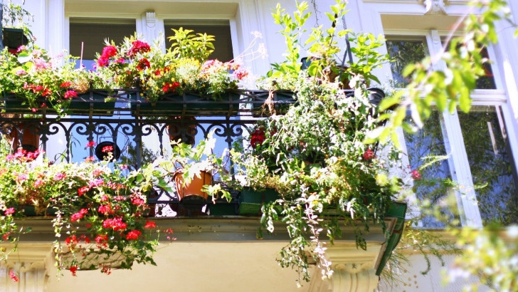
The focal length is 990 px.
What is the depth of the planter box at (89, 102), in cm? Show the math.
Endpoints: (69, 102), (115, 103)
True span ≈ 27.4 cm
Span in pixels = √((115 − 69)² + (103 − 102)²) = 46 px
Depth = focal length × true span ÷ span in pixels = 990 × 27.4 ÷ 46 = 589.7 cm
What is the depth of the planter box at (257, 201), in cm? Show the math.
Endpoints: (238, 197), (279, 197)
True span ≈ 23.2 cm
Span in pixels = 279 − 238 = 41 px
Depth = focal length × true span ÷ span in pixels = 990 × 23.2 ÷ 41 = 560.2 cm
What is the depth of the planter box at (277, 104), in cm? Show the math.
Endpoints: (251, 101), (296, 101)
True span ≈ 27.9 cm
Span in pixels = 296 − 251 = 45 px
Depth = focal length × true span ÷ span in pixels = 990 × 27.9 ÷ 45 = 613.8 cm
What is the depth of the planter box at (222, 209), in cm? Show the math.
Endpoints: (208, 208), (237, 208)
True span ≈ 17.3 cm
Span in pixels = 237 − 208 = 29 px
Depth = focal length × true span ÷ span in pixels = 990 × 17.3 ÷ 29 = 590.6 cm
